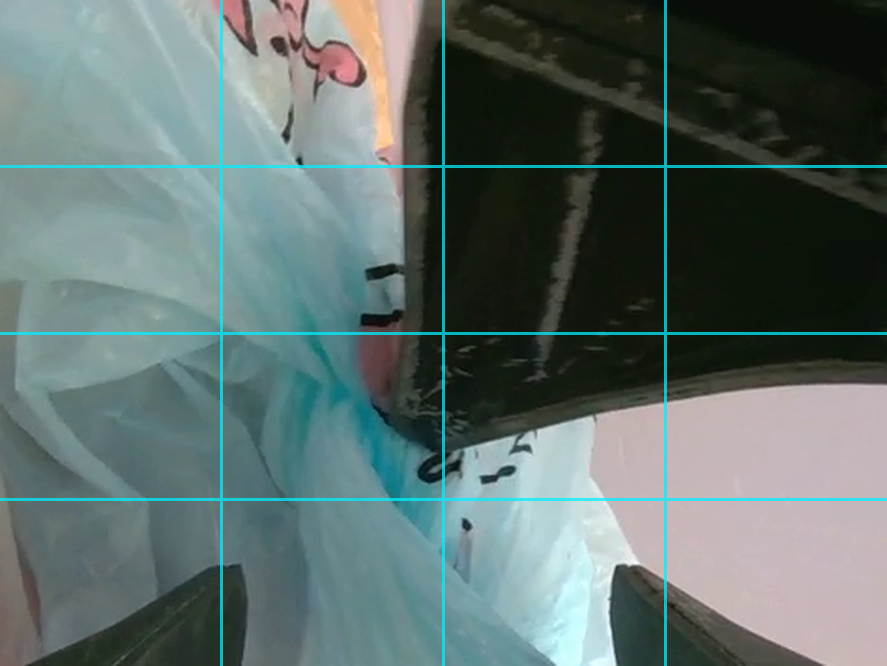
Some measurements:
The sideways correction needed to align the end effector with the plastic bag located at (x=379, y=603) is 0.009 m to the left.
